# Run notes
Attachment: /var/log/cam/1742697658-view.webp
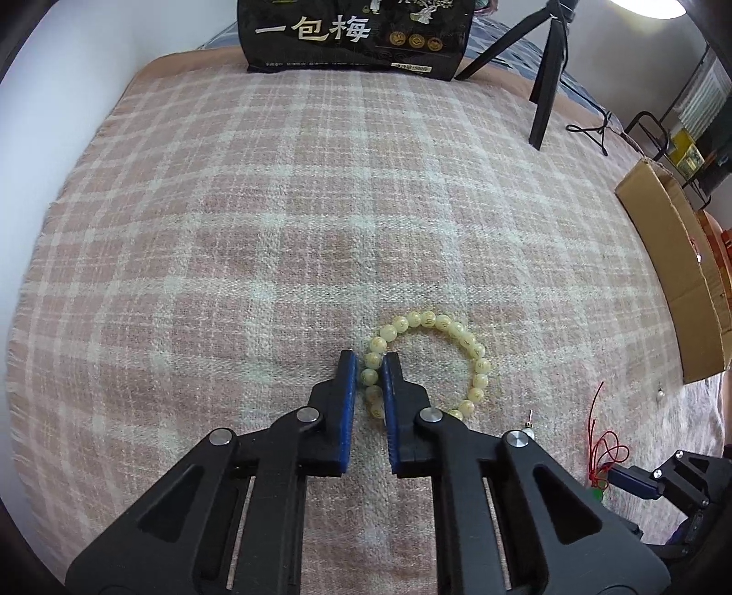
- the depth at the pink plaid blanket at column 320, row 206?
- about 0.150 metres
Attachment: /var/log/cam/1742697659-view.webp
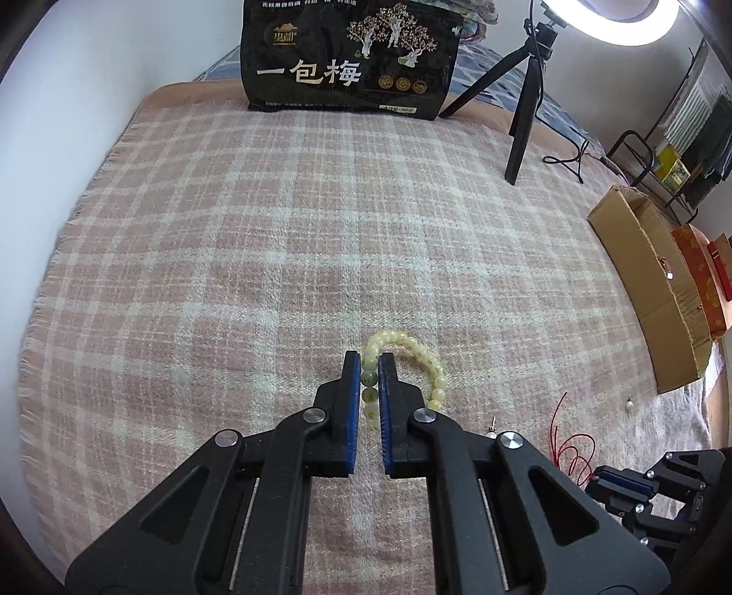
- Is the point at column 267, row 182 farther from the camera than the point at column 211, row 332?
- yes
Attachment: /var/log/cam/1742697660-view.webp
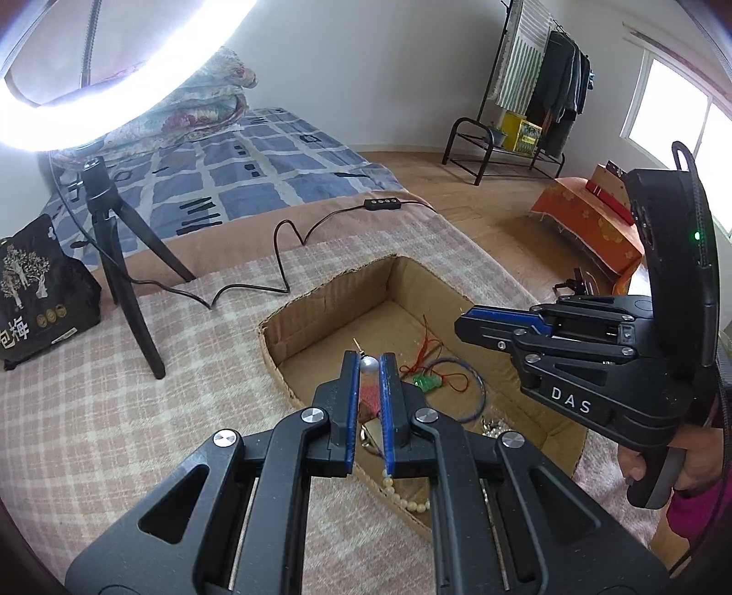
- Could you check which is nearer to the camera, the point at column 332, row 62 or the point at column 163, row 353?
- the point at column 163, row 353
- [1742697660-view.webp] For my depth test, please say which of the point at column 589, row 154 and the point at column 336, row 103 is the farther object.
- the point at column 589, row 154
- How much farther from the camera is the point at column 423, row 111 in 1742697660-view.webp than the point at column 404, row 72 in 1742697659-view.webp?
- 1.373 metres
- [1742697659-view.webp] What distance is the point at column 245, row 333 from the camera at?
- about 0.148 metres
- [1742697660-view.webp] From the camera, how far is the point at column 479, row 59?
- about 1.430 metres
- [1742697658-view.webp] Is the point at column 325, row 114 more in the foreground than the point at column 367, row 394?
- no
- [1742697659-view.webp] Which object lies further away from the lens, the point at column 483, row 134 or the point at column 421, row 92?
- the point at column 483, row 134
